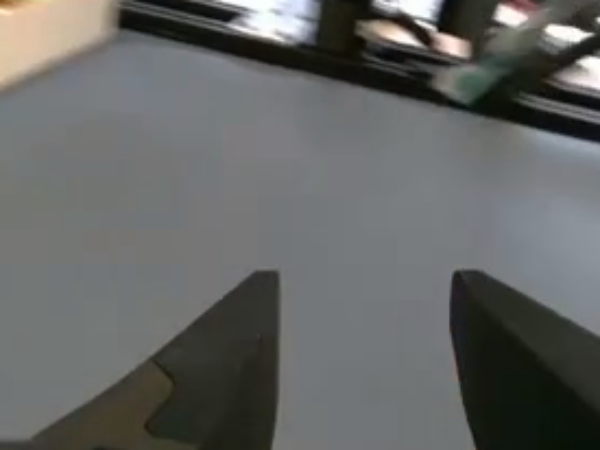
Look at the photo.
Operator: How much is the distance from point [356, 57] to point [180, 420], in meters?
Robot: about 0.530 meters
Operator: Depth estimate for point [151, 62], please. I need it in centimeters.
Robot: about 54.9 centimeters
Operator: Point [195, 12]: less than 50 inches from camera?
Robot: yes
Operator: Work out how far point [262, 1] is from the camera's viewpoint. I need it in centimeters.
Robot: about 64.4 centimeters
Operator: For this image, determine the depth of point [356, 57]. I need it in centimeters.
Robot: about 56.6 centimeters
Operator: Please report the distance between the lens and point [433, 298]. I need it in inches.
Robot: about 14.3 inches
